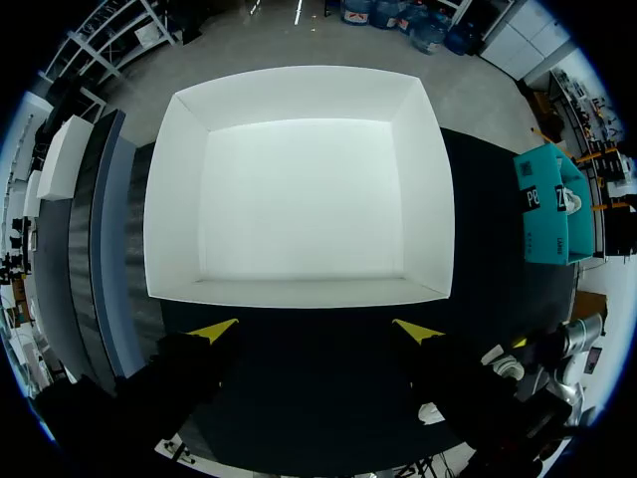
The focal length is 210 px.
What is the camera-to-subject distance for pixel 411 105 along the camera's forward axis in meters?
0.25

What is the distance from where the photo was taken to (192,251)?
0.32m

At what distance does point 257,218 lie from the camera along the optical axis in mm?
346

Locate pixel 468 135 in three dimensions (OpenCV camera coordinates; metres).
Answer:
(0.357, -0.255, 0.351)

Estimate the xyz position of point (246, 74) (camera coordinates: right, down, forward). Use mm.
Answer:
(-101, -242, 215)

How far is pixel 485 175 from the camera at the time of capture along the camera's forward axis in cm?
35.0

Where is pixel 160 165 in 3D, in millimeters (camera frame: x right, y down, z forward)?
(-222, -111, 223)

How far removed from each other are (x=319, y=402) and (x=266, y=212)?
0.39 meters

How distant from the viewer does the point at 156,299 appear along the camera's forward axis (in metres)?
0.35

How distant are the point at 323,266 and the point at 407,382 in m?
0.32

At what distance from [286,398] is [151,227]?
397mm

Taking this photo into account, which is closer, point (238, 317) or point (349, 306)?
point (349, 306)

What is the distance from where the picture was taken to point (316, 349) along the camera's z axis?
34.6 centimetres

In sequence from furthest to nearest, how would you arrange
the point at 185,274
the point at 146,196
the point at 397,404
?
the point at 397,404, the point at 185,274, the point at 146,196

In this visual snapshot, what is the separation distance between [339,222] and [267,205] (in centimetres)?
12.6

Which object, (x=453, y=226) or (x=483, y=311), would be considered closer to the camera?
(x=453, y=226)

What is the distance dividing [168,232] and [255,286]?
0.514 ft

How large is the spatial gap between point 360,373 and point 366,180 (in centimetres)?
36.1

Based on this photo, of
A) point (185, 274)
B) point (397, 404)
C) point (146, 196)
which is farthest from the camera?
point (397, 404)

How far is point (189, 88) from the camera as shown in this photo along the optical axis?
21.2cm

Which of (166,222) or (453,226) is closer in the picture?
(453,226)

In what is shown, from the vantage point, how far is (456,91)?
0.30 metres

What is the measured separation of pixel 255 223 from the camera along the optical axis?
1.135 ft
